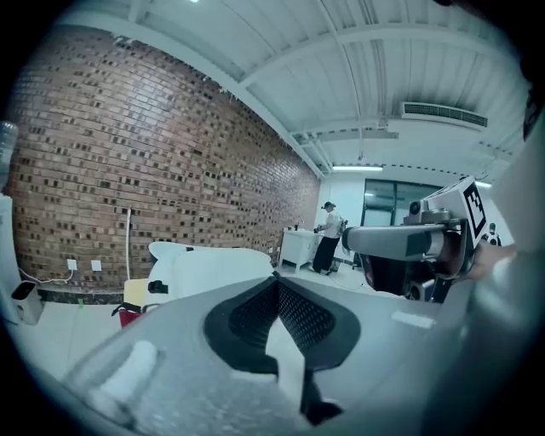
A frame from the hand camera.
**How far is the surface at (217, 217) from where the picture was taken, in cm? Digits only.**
141

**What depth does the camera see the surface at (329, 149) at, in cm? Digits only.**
289

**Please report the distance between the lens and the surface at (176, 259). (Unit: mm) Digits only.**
308

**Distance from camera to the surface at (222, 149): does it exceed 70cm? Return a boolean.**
true

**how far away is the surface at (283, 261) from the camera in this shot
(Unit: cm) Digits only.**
263

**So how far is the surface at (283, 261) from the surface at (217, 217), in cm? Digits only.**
178

